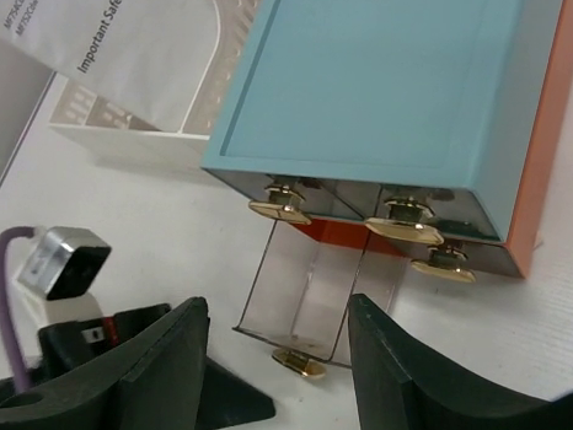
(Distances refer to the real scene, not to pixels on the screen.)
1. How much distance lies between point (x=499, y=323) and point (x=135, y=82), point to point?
That's roughly 33.8 centimeters.
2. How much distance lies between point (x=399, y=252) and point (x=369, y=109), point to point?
That's roughly 14.4 centimeters.
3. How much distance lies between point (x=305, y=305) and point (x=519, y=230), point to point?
That's roughly 17.9 centimeters.
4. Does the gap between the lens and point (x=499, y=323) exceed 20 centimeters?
yes
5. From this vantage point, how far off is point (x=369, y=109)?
I'd estimate 23.7 centimeters.
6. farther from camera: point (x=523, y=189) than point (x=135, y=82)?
no
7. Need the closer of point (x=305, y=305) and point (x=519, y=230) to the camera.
That would be point (x=519, y=230).
